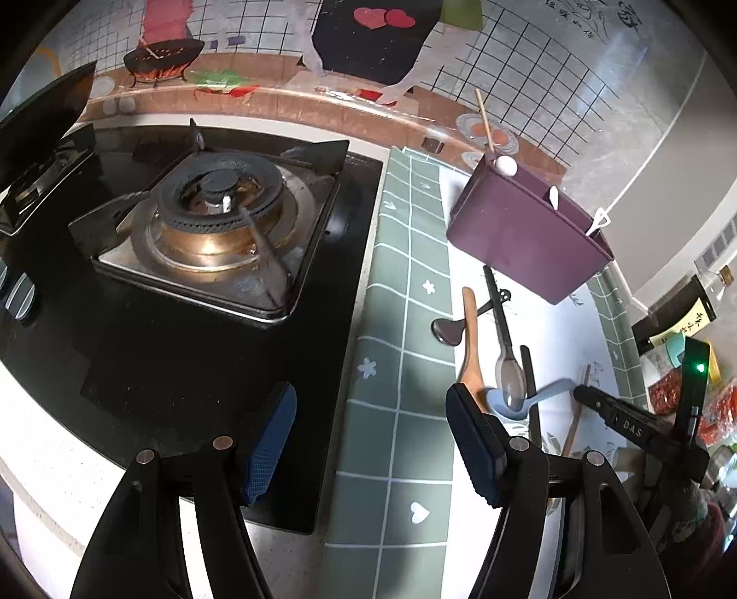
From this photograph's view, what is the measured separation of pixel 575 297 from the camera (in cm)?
34.4

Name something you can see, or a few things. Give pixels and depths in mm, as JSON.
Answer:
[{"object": "box", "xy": [525, 230], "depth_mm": 252}, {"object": "utensils", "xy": [506, 363], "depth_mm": 229}, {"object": "gas stove", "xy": [207, 240], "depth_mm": 186}]

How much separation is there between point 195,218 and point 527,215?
0.979 feet

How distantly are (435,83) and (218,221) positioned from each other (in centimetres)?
36.9

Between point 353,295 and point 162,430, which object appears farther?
point 353,295

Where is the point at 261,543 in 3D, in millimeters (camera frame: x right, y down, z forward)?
(-62, 132, 112)

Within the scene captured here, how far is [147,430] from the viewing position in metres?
0.12

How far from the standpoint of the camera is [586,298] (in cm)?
36.0

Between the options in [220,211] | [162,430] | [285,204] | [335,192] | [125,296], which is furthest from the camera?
[335,192]

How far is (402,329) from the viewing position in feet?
0.72

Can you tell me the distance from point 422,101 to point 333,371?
0.41 metres

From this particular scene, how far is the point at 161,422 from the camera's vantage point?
0.13 m

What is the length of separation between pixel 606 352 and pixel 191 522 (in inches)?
19.81

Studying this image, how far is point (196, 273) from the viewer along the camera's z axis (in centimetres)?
18.5

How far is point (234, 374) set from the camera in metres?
0.16

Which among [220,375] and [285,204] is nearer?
[220,375]

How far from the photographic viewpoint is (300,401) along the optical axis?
168 millimetres

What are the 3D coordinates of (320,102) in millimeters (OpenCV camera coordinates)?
(-77, -324, 349)
